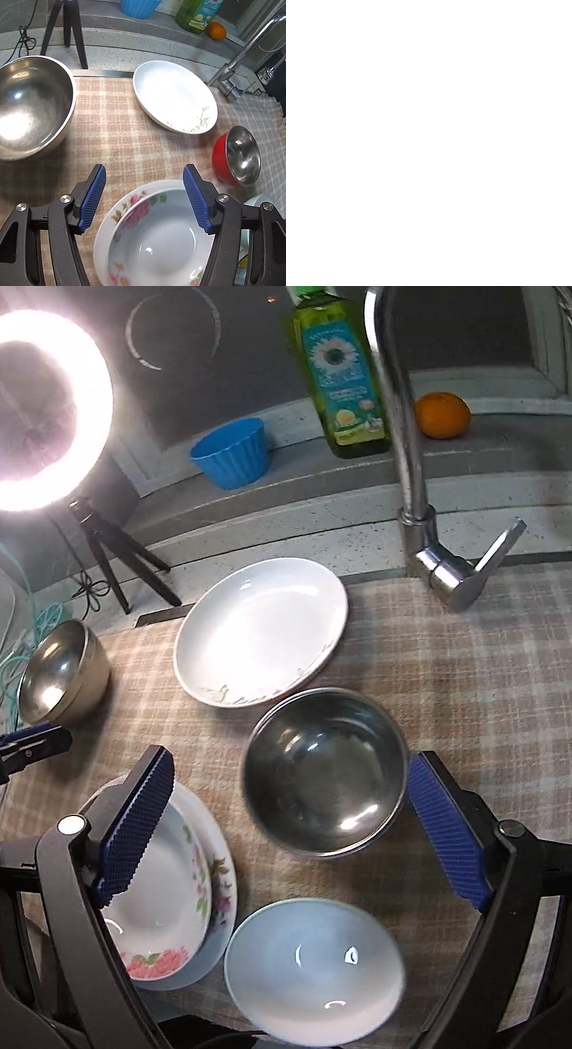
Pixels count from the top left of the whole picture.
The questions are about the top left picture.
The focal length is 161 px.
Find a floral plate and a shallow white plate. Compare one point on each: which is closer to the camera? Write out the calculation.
Floral plate: at (106, 226), depth: about 15.4 cm
Shallow white plate: at (174, 95), depth: about 32.7 cm
Compare the depths: 15.4 < 32.7
Answer: floral plate
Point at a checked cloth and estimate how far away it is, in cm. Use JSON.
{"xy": [116, 135], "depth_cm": 24.0}
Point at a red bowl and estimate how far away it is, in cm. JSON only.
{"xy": [237, 155], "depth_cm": 28.0}
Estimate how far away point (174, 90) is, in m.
0.335
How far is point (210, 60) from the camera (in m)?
0.497
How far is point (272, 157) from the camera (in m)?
0.373
